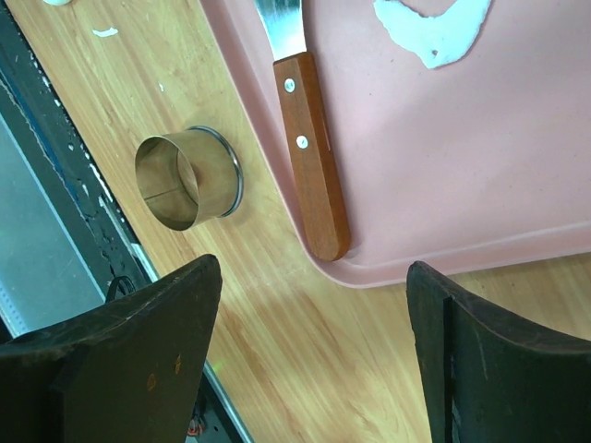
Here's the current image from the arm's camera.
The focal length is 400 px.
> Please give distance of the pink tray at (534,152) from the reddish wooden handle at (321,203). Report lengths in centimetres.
roughly 10.7 centimetres
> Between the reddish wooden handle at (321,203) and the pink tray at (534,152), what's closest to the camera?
the pink tray
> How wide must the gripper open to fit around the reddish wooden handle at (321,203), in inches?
roughly 1.0 inches
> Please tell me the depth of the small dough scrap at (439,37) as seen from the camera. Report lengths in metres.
roughly 0.174 metres
